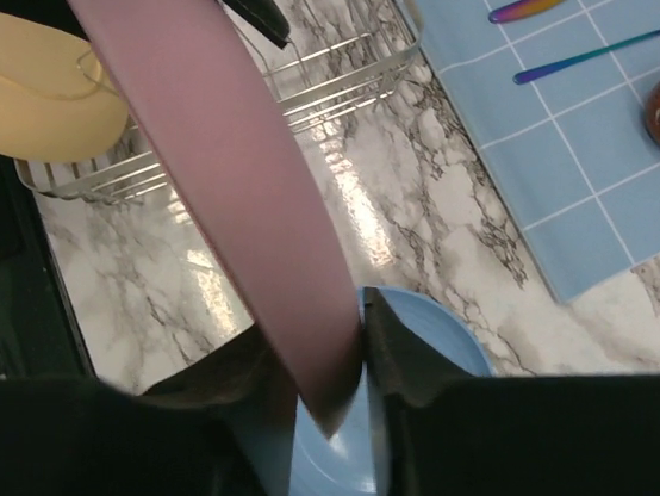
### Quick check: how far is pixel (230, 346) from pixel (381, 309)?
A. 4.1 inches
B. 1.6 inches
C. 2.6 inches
B

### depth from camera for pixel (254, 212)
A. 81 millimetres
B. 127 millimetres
A

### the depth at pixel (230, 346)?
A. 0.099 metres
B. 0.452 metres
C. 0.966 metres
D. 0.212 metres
A

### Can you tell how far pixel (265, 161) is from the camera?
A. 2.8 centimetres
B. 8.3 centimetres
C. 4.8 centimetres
B

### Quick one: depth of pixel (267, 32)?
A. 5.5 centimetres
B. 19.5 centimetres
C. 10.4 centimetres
C

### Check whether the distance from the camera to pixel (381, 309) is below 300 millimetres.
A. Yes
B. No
A

